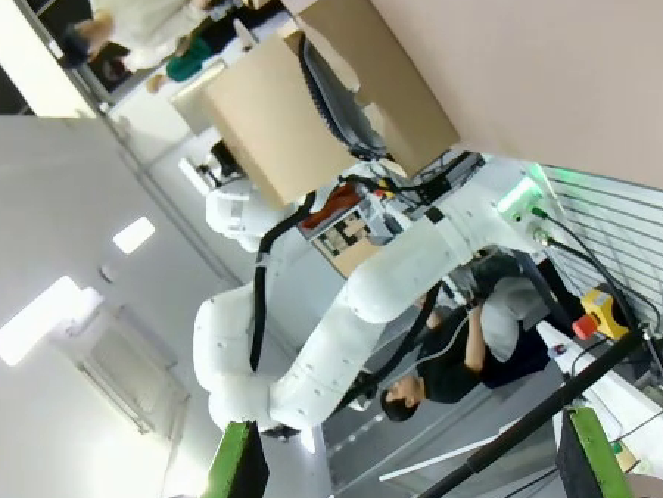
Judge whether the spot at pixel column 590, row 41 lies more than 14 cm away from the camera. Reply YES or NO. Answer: YES
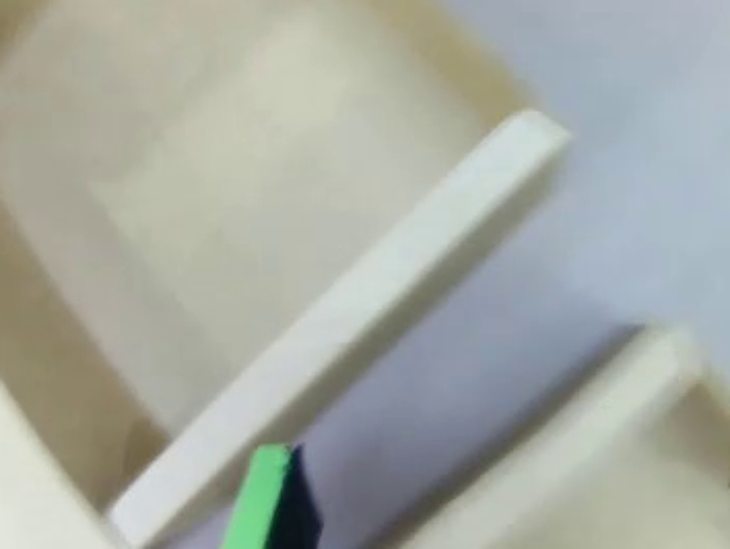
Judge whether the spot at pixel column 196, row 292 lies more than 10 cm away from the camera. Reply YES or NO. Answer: YES
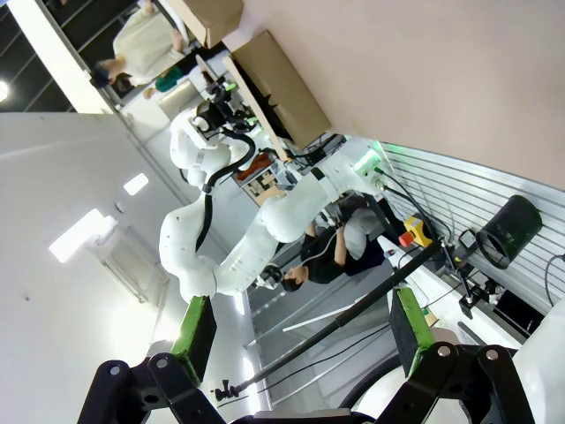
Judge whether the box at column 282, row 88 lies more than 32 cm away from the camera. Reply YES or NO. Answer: YES
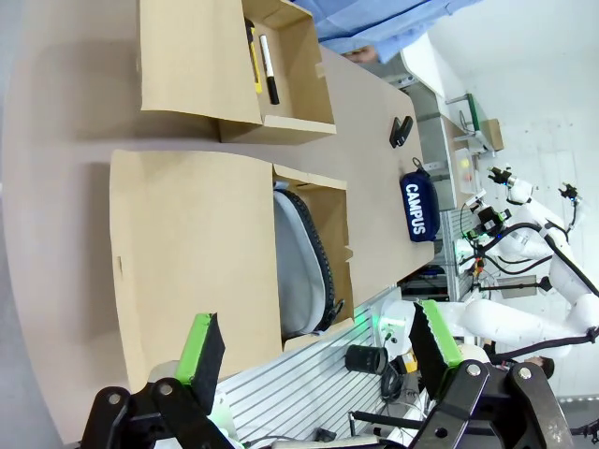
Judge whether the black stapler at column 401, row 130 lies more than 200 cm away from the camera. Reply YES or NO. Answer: NO
